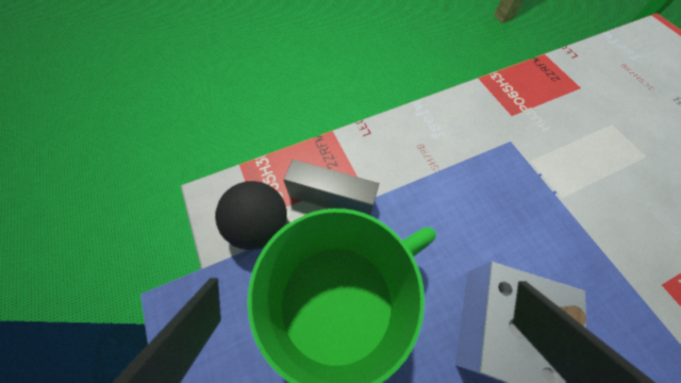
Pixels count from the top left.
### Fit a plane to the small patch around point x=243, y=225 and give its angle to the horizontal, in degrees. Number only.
36

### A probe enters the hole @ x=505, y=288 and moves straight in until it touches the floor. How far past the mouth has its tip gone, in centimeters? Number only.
1.4

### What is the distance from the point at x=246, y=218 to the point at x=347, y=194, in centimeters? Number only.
8.1

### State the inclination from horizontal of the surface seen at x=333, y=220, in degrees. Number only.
89

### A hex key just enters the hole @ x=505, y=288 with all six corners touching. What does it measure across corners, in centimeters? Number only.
1.0

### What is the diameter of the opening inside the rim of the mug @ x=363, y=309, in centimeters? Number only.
9.1

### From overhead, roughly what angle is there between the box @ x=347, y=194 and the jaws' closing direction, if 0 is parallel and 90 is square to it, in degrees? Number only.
16

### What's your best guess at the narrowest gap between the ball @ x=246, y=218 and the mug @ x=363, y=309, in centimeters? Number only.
2.1

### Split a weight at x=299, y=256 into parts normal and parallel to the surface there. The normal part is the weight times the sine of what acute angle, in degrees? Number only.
2

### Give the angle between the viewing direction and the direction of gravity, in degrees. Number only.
25

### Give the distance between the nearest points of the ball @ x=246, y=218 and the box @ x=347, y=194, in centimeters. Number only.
0.9

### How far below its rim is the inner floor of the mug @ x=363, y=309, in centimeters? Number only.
8.4

